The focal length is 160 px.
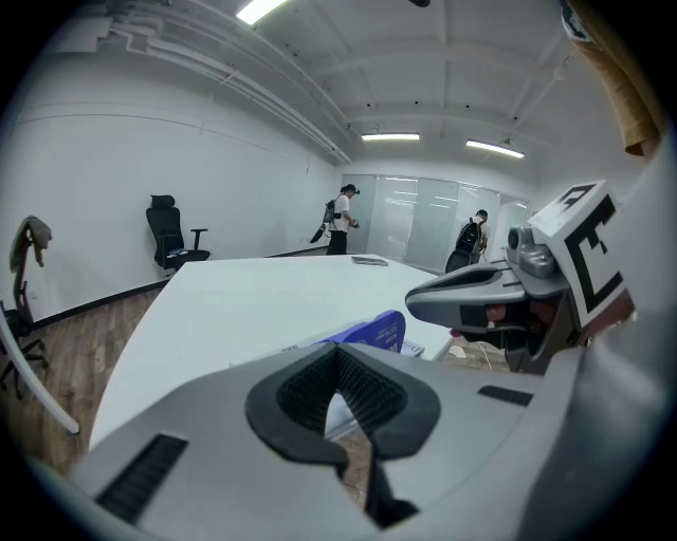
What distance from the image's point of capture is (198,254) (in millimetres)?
1563

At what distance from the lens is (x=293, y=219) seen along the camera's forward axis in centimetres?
344.0

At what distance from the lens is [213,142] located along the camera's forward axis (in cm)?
150.8

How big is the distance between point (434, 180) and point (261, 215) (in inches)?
161.12

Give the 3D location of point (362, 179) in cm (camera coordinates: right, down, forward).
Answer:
(72.5, -253.1, 417.4)

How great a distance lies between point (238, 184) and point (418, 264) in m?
4.36

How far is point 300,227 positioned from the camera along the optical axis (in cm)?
373.4

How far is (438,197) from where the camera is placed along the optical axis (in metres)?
3.44

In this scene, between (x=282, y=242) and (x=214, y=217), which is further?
(x=282, y=242)

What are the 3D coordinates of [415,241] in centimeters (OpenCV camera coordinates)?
(206.2, -69.7, 393.0)

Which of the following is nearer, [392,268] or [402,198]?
[392,268]

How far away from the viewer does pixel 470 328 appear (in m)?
0.10

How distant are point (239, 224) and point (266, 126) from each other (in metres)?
1.81

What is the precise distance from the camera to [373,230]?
14.305ft

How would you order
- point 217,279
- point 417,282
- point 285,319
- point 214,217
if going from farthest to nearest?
point 214,217 > point 417,282 > point 217,279 > point 285,319

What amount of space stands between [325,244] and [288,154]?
2.76 meters

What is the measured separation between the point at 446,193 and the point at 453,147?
128.4 centimetres

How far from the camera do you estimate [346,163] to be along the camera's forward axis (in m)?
4.15

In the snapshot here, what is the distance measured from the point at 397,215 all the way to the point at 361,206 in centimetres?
104.4

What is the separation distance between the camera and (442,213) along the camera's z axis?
348.1 cm

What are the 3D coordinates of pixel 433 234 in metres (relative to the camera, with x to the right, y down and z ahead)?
(2.465, -0.868, 3.685)

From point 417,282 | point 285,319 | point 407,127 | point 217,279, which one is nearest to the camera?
point 285,319

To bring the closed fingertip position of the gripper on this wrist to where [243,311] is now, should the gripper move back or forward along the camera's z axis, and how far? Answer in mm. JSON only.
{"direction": "forward", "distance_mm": 131}

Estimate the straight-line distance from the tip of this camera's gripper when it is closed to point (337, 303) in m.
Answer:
0.21

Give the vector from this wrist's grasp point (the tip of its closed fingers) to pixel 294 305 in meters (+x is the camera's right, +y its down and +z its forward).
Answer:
(-0.086, 0.018, 0.177)

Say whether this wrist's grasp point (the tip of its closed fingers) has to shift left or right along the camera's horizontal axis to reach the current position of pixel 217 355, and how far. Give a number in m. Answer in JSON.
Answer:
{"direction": "left", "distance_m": 0.148}

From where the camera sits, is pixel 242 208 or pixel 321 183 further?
pixel 321 183
